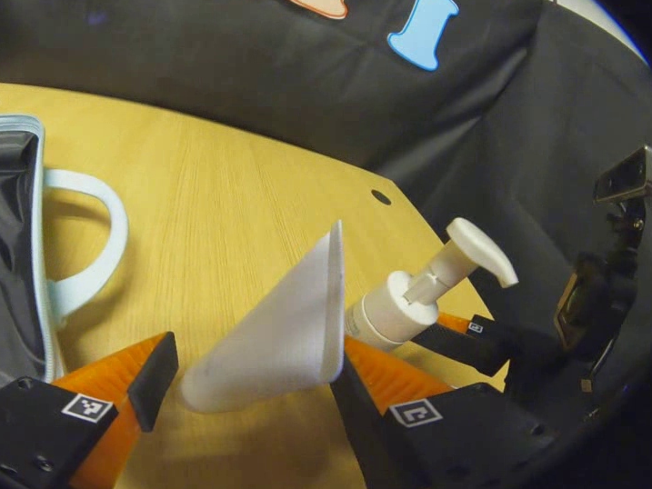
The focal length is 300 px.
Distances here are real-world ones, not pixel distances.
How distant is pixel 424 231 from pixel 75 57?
819 mm

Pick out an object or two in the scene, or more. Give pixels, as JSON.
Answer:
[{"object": "pump bottle", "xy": [421, 292]}, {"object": "white tube", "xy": [275, 334]}]

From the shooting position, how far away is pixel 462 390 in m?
0.084

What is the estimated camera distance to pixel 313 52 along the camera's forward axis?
0.444 metres

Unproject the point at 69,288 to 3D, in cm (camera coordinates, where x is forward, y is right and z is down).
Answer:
(11.8, -14.4, 3.4)

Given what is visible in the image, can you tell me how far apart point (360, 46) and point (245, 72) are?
0.246 m

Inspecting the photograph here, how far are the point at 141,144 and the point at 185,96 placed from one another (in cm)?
18.7

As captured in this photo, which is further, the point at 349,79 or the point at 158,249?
the point at 349,79

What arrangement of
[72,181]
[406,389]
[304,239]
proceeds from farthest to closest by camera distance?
1. [304,239]
2. [72,181]
3. [406,389]

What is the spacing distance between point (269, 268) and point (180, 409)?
180mm

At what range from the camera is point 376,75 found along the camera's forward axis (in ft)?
1.685

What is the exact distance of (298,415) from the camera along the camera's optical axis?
7.34 inches

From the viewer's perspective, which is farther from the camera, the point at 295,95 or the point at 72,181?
the point at 295,95

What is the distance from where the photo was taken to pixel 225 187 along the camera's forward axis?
1.174 ft

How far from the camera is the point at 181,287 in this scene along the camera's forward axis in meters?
0.218

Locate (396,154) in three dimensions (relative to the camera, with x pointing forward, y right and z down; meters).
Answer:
(0.707, 0.193, -0.256)

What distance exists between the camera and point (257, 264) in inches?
11.35

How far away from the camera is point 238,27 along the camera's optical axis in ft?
1.172
